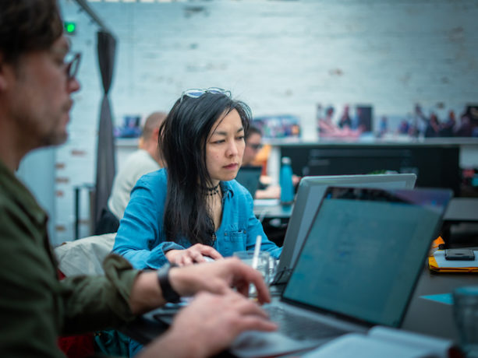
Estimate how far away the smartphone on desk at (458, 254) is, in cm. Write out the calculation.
Edges: (444, 254), (474, 254)
True size ≈ 9.4 cm
Size in pixels = 474 - 444 = 30 px
Focal length ≈ 460 px
Distance from the camera = focal length × true size / size in pixels = 460 × 9.4 / 30 = 144.1 cm
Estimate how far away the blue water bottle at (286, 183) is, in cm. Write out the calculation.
Edges: (285, 156), (287, 204)
True size ≈ 36.5 cm
Size in pixels = √((287 - 285)² + (204 - 156)²) = 48 px
Distance from the camera = focal length × true size / size in pixels = 460 × 36.5 / 48 = 349.8 cm
